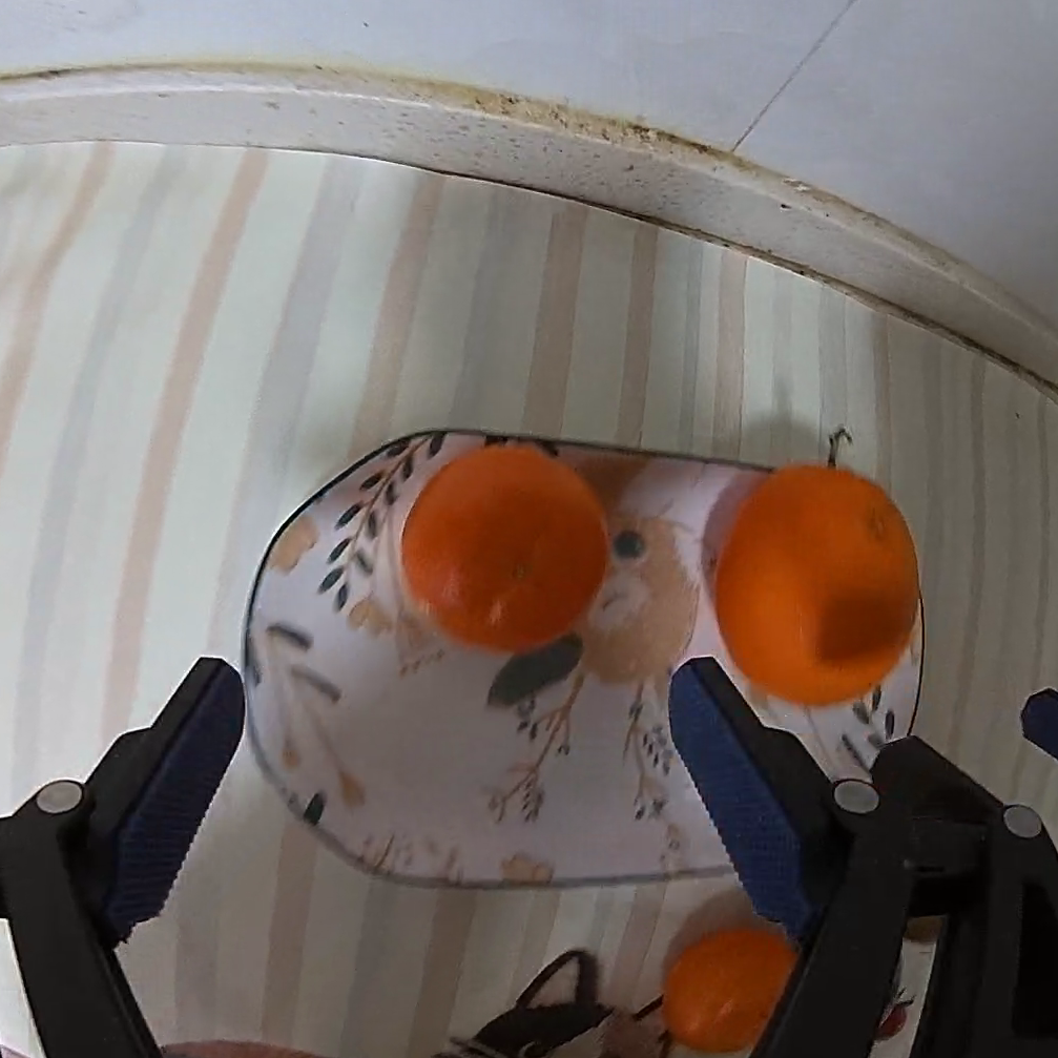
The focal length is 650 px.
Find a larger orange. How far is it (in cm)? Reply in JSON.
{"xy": [503, 536], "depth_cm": 18.2}
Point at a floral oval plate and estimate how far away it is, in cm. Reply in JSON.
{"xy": [445, 764], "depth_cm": 22.0}
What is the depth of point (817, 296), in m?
0.28
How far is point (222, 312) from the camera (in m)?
0.24
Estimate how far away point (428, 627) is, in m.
0.23
